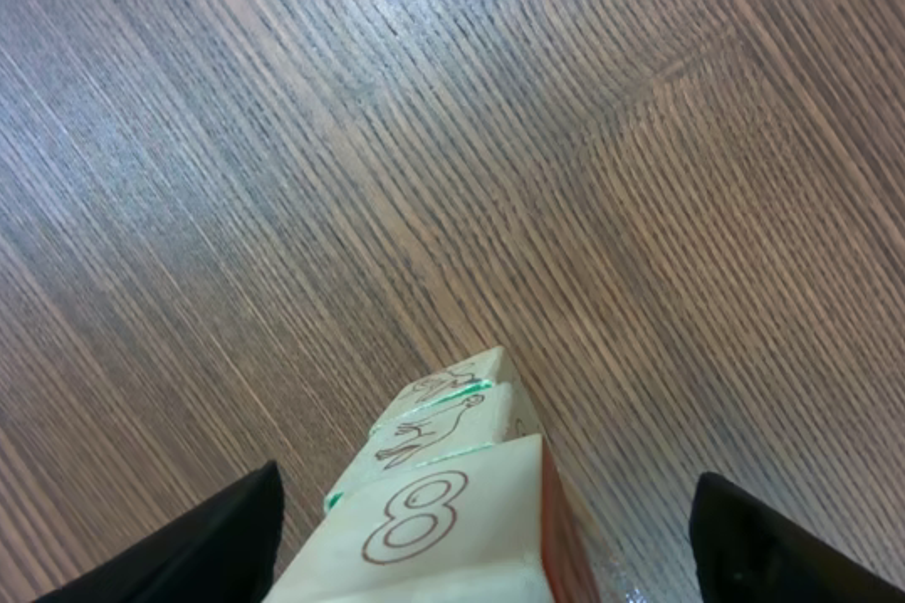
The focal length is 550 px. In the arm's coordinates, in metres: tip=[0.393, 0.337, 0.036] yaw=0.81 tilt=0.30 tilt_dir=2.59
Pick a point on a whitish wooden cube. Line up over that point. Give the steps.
Whitish wooden cube: pixel (452, 533)
Where the gripper would land: (499, 409)
Gap right in the picture ≈ 0.000 m
Gap up in the picture ≈ 0.015 m (measured in the arm's xy plane; from this camera angle, the point appears below the landing spot)
Picture right, in the arm's axes = (cos(yaw), sin(yaw)) = (cos(0.81), sin(0.81)) = (0.689, 0.724)
Picture up, in the arm's axes = (-sin(yaw), cos(yaw)) = (-0.724, 0.689)
Move = gap right · picture right + gap up · picture up = 0.000 · (0.689, 0.724) + 0.015 · (-0.724, 0.689) = (-0.011, 0.010) m
New position = tip + move = (0.393, 0.337) + (-0.011, 0.010) = (0.382, 0.347) m
Distance to move = √((-0.011)² + 0.010²) = 0.015 m
Lined up before moving (within 0.02 m)? 0.015 < 0.02, so yes
